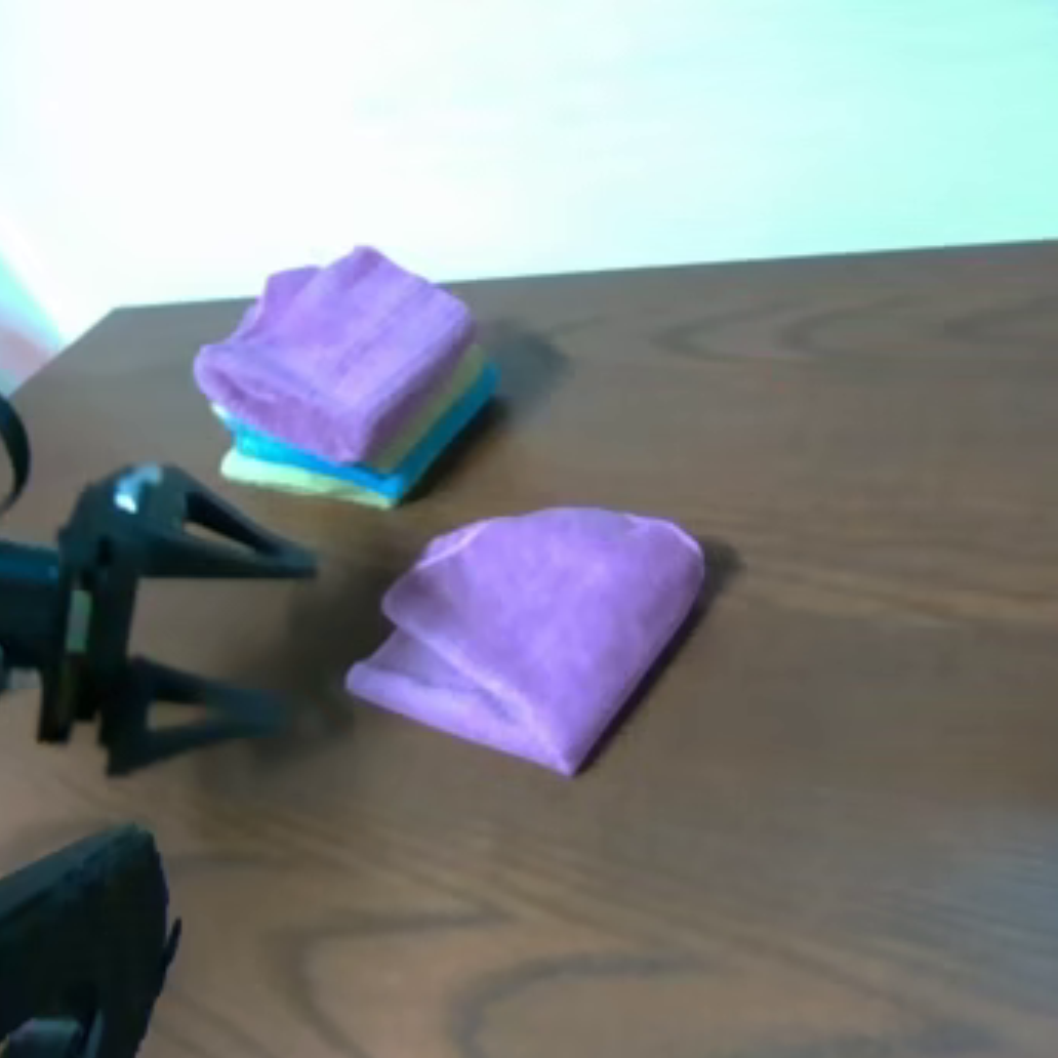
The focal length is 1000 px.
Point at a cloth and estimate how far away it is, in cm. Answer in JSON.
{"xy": [536, 610], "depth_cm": 49.4}
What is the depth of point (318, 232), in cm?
94.0
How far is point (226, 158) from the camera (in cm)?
92.5
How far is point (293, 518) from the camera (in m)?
0.688
